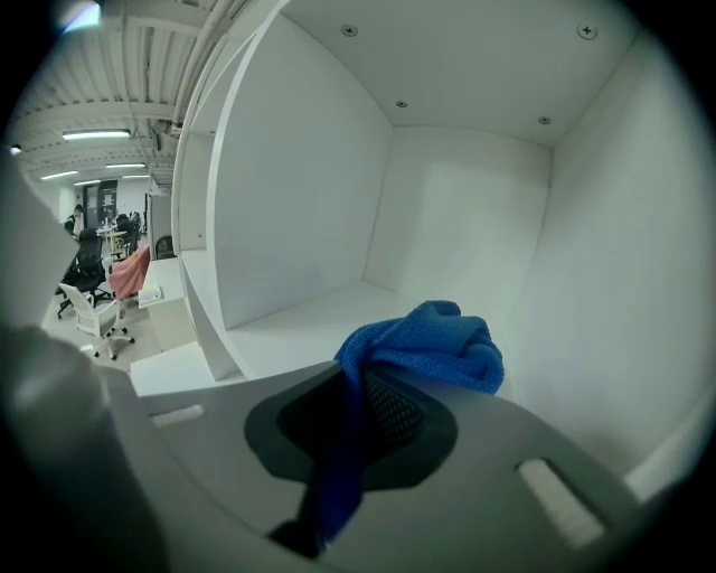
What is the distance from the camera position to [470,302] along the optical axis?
23.1 centimetres

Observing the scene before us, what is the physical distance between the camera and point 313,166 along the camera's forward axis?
5.85 inches

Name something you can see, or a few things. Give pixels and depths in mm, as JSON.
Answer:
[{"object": "blue cloth", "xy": [431, 341], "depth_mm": 99}, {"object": "shelf", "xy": [297, 326], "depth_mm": 162}]

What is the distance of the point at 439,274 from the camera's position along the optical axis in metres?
0.250

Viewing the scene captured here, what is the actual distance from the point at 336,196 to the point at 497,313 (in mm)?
284

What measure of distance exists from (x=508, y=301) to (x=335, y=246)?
266 millimetres

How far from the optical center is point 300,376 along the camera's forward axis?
78mm

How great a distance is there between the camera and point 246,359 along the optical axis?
0.355 ft

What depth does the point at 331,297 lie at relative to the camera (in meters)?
0.238

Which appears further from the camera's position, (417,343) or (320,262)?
(320,262)

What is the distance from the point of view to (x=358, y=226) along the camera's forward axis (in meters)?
0.254

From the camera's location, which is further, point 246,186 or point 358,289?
point 358,289

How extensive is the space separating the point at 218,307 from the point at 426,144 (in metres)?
0.345

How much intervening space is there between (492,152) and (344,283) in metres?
0.303

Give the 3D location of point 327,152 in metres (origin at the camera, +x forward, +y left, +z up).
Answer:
(0.153, 0.031, 0.140)

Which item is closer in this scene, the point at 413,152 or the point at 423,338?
the point at 423,338

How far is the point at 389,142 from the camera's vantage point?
0.236 m

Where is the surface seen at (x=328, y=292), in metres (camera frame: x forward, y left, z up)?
(0.245, 0.041, -0.014)
